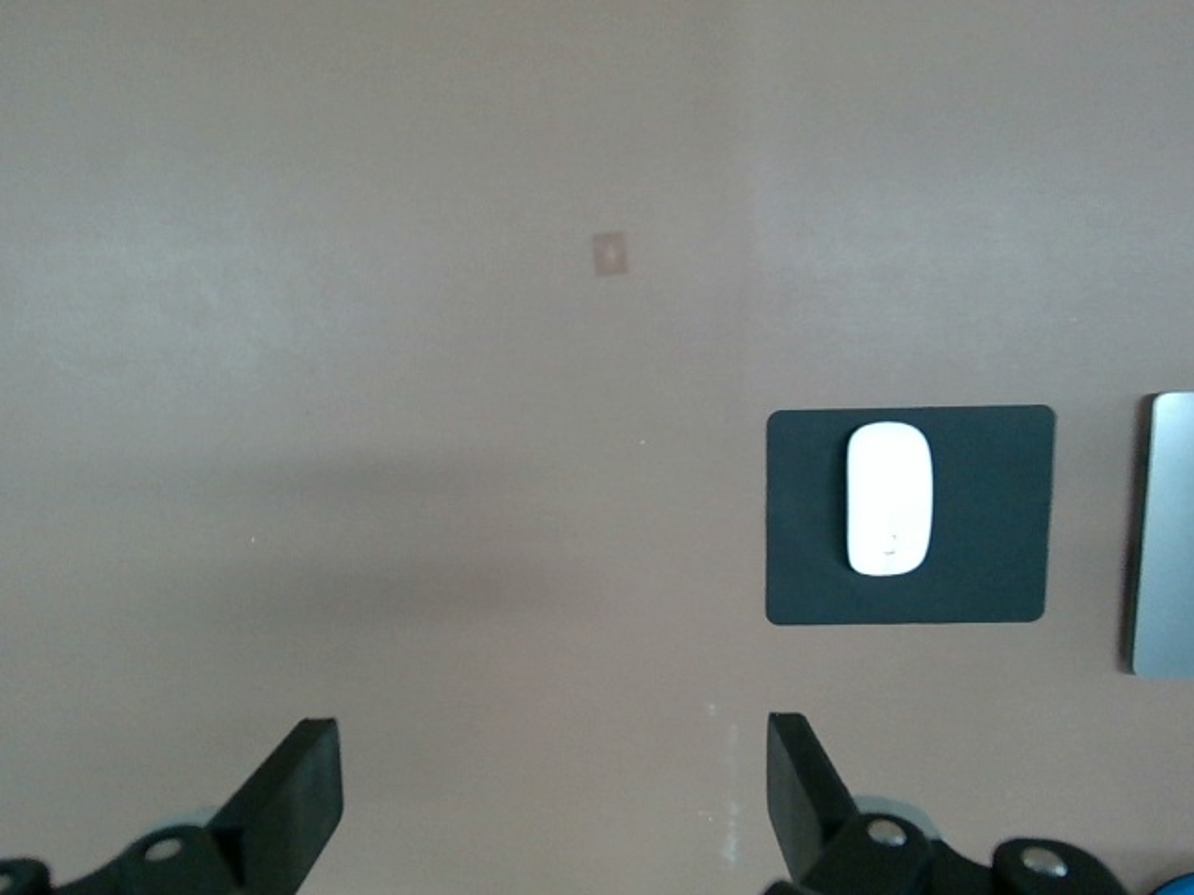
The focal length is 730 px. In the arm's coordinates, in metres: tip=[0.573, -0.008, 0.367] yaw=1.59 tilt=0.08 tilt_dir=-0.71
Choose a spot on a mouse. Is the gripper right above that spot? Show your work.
Mouse: at (888, 457)
Spot straight below the gripper: (616, 465)
Gap right in the picture ≈ 0.194 m
Gap up in the picture ≈ 0.006 m
Picture right, in the arm's axes = (cos(yaw), sin(yaw)) = (cos(1.59), sin(1.59)) = (-0.019, 1.000)
Picture up, in the arm's axes = (-sin(yaw), cos(yaw)) = (-1.000, -0.019)
Move = gap right × picture right + gap up × picture up = 0.194 × (-0.019, 1.000) + 0.006 × (-1.000, -0.019) = (-0.010, 0.194) m
Target = tip + move = (0.573, -0.008) + (-0.010, 0.194) = (0.563, 0.186) m
Distance to move = √((-0.010)² + 0.194²) = 0.194 m
Lined up (within 0.02 m)? 0.194 ≥ 0.02, so no
